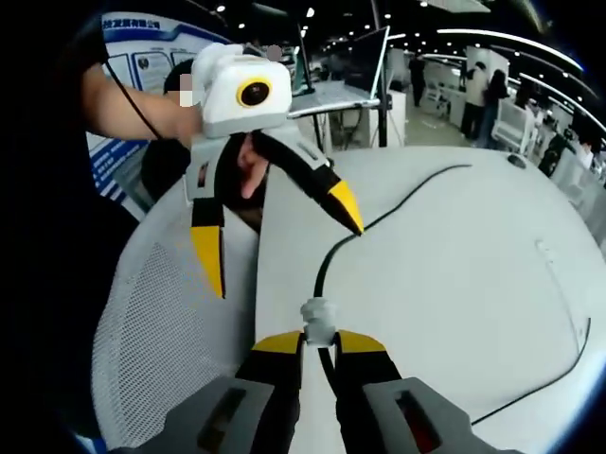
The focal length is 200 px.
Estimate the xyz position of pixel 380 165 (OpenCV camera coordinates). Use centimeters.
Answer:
(17.5, -17.9, 47.0)

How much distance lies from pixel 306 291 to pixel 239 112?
8.99 inches

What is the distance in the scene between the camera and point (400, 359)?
0.184m

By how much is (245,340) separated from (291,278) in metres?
0.114

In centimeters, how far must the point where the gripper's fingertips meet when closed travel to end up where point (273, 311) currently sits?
14.5

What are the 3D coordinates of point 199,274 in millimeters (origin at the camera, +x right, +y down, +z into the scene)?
(-155, 55, 243)

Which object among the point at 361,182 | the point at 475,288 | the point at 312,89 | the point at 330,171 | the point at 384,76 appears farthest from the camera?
the point at 312,89

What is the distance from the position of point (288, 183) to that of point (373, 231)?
0.788ft

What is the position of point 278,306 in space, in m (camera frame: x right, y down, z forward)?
(-0.044, 0.097, 0.256)

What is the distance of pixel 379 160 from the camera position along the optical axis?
48.9 centimetres

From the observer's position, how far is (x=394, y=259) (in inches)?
11.06

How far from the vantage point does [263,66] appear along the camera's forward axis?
0.338ft

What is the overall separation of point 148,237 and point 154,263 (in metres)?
0.034

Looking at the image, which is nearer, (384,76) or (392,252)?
(392,252)

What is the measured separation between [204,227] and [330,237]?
228 mm

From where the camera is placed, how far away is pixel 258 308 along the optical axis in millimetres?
257

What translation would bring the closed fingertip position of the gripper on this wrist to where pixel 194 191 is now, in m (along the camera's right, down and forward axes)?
(-0.092, -0.095, 0.004)

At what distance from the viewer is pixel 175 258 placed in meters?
0.221

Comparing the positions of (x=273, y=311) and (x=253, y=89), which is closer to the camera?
(x=253, y=89)

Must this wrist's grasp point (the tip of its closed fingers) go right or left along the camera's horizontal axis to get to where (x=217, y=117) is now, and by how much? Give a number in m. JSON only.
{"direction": "left", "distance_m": 0.075}

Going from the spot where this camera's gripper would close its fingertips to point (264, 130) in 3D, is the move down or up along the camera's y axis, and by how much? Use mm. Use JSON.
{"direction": "up", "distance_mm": 155}

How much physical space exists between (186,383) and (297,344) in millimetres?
194

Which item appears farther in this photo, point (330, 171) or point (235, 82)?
point (330, 171)

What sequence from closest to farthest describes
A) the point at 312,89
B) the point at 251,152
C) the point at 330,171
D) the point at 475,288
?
the point at 330,171 → the point at 251,152 → the point at 475,288 → the point at 312,89

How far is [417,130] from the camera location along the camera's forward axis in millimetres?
2572

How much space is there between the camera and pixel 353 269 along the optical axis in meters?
0.282

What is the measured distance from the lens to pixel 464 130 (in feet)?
7.812
